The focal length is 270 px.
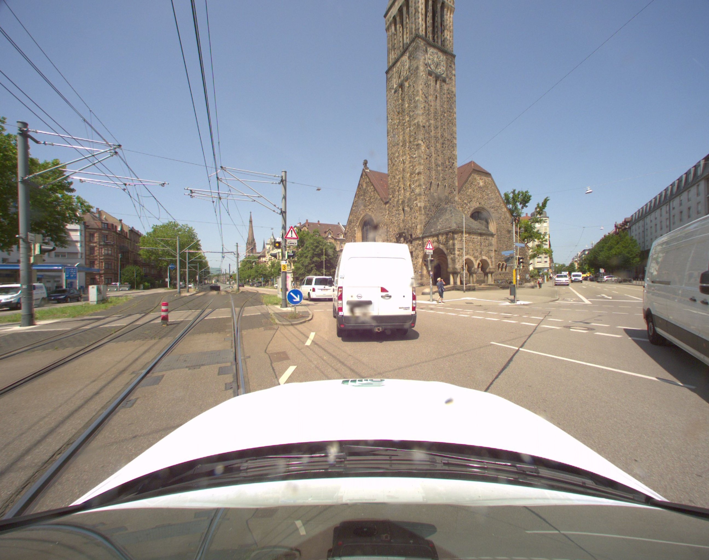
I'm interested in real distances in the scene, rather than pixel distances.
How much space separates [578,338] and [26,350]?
1346 centimetres

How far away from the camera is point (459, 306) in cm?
1641

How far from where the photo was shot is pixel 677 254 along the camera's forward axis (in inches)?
190

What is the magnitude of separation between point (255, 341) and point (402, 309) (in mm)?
3747

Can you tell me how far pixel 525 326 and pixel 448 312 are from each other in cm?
432

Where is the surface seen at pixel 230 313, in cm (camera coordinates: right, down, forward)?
(-615, 166, 1270)

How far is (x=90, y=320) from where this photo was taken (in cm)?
1104

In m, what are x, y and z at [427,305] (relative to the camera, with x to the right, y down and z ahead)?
(4.43, 1.72, 17.13)

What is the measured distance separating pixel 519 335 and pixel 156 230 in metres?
95.0

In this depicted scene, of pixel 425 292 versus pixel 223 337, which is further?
pixel 425 292

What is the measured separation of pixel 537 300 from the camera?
63.0 ft

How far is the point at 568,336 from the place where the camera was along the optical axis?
7.11m

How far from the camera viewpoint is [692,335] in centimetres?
397

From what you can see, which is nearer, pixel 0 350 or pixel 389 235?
pixel 0 350

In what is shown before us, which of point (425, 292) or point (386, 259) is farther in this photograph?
point (425, 292)

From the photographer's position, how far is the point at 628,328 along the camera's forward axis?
8251mm

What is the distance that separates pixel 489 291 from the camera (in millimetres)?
27424

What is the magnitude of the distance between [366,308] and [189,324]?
7.25m

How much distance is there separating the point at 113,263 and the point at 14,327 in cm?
8214

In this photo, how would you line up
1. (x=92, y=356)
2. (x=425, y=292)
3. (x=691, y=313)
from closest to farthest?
1. (x=691, y=313)
2. (x=92, y=356)
3. (x=425, y=292)

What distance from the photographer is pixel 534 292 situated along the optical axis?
25.8m

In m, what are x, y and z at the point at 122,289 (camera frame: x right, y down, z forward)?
(-59.55, 2.68, 66.56)

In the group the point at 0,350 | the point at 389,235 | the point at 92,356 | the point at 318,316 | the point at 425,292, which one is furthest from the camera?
the point at 389,235
